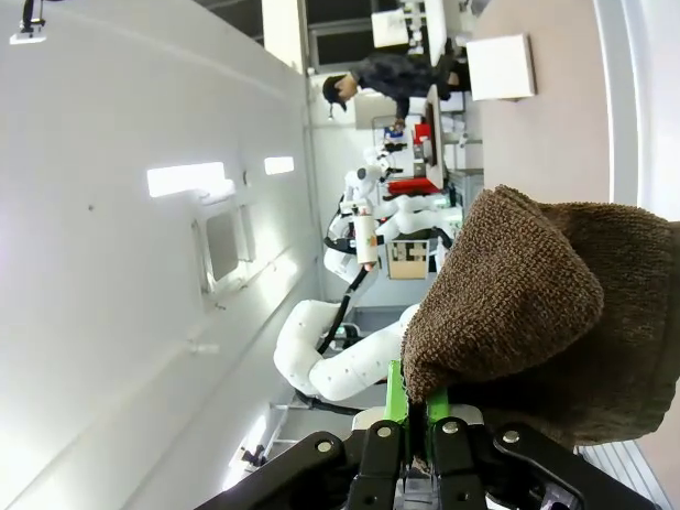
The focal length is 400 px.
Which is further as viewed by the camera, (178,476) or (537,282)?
(178,476)

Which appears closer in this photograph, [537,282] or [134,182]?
[537,282]

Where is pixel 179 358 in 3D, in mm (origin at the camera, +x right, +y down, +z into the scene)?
(-1076, 690, 2494)

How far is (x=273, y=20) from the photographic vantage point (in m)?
5.184

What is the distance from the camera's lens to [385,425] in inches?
3.94

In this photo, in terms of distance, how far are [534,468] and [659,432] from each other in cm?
30.3

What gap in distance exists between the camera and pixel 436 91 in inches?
79.51

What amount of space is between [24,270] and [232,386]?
7.135 feet

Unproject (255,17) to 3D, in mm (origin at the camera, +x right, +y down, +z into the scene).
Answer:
(-1215, -3466, 5068)

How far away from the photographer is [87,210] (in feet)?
5.734

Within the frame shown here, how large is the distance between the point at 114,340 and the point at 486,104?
202.5 cm

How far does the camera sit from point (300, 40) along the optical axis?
5.283m

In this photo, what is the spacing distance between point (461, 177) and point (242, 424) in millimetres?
2704

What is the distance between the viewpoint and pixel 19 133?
127.5 centimetres

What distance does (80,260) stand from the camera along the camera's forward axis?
168.7 centimetres

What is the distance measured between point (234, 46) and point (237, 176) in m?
1.337

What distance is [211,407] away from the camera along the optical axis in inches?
110.42

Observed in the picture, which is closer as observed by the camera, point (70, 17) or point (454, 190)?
point (70, 17)

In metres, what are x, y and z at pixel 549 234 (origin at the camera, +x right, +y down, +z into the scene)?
(0.056, -0.006, 0.097)

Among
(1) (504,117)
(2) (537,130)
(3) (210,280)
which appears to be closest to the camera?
(2) (537,130)

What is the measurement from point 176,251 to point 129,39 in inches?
56.63

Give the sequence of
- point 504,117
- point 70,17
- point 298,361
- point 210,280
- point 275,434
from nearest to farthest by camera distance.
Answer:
1. point 504,117
2. point 298,361
3. point 70,17
4. point 210,280
5. point 275,434

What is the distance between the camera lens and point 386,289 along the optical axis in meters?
5.900
